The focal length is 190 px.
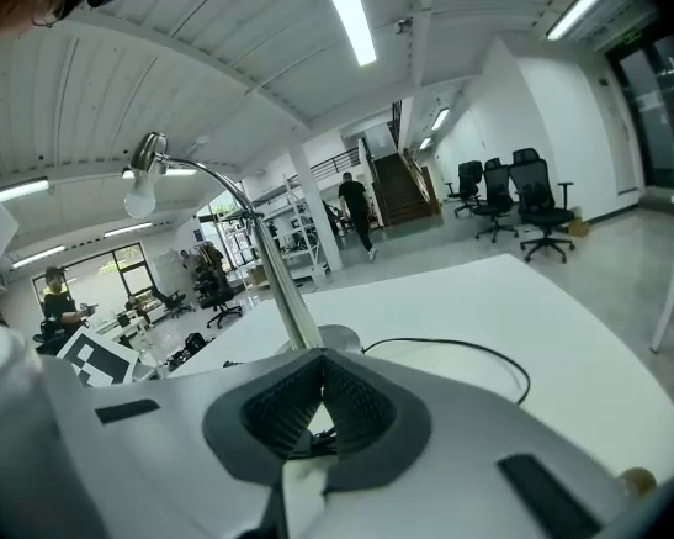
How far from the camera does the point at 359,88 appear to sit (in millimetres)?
2217

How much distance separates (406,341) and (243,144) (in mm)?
4019

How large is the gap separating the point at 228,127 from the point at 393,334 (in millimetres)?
3433

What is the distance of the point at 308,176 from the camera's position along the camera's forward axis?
3.292m

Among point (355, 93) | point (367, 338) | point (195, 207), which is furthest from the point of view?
point (195, 207)

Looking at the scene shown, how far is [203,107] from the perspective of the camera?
1502mm

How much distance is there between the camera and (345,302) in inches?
18.54

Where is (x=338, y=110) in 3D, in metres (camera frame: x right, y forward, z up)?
(0.070, 2.640, 2.787)

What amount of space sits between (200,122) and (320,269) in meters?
2.955

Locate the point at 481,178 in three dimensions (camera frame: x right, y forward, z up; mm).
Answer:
(3015, 3097, 1826)

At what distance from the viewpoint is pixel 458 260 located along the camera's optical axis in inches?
87.54

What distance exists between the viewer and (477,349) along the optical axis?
0.206 meters

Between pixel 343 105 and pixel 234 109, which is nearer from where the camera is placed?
pixel 234 109

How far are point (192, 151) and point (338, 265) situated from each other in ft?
10.700

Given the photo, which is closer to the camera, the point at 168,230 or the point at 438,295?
the point at 438,295

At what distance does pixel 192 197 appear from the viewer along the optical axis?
407.0 centimetres

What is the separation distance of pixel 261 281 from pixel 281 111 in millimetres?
3371

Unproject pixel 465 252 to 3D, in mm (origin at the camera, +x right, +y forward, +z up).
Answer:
(1821, 2379, 226)

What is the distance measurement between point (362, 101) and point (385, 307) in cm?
360.8

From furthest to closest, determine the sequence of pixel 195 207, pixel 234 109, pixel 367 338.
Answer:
pixel 195 207 > pixel 234 109 > pixel 367 338

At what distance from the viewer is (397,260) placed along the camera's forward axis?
3.095 m

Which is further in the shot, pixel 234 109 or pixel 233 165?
pixel 233 165

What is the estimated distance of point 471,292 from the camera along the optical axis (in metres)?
0.322
